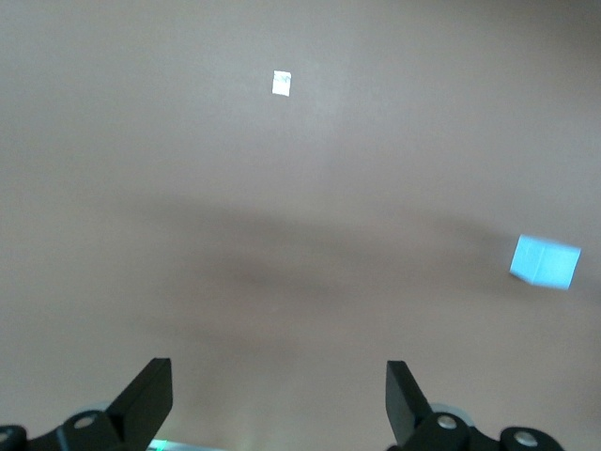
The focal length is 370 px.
distance from camera to point (58, 350)?
About 602 millimeters.
How far away does point (453, 46) sit from the point where this was shot?
About 516 millimeters.
Depth of point (48, 342) from the viewer?
About 598 millimeters.
What is the distance between the camera and point (485, 200)?
About 573 millimeters.
Not the pixel distance, the real one: how far is point (539, 171) from point (48, 342)?
About 840 millimeters.
Let me know the depth of point (223, 384).
About 631 millimeters.
